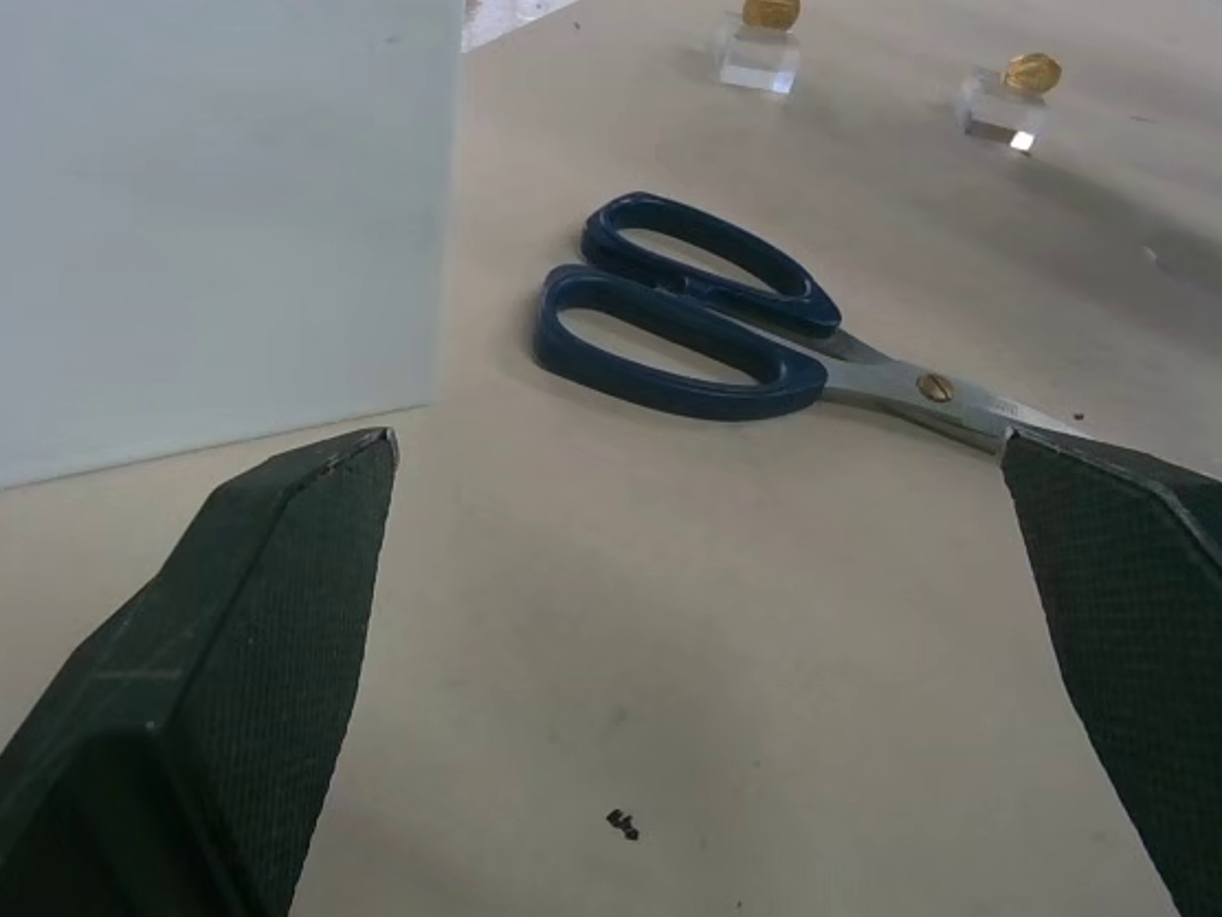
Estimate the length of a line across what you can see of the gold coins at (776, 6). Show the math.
Actual span ≈ 2.1 cm
Edge pixels: (746, 1), (797, 11)
Span in pixels = √((797 − 746)² + (11 − 1)²) = 52 px
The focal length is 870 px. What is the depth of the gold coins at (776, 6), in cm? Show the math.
Depth = focal length × actual span / span in pixels = 870 × 2.1 / 52 = 35.1 cm
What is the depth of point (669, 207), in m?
0.258
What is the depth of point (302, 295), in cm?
16.4
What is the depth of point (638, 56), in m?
0.343
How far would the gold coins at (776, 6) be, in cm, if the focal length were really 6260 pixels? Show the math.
Depth = focal length × actual span / span in pixels = 6260 × 2.1 / 52 = 252.8 cm
